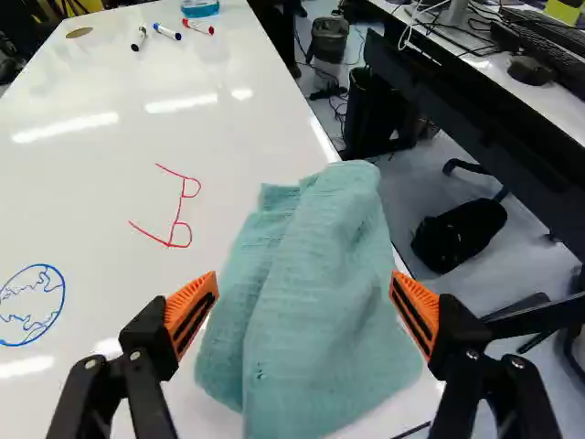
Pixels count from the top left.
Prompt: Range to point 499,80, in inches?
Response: Roughly 17 inches from the viewpoint.

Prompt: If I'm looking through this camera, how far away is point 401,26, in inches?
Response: Roughly 23 inches from the viewpoint.

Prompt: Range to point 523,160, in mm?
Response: That's 447 millimeters.

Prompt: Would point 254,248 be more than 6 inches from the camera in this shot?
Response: yes

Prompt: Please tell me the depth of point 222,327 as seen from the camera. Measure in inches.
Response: 7 inches or so.

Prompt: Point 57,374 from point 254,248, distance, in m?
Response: Roughly 0.20 meters.

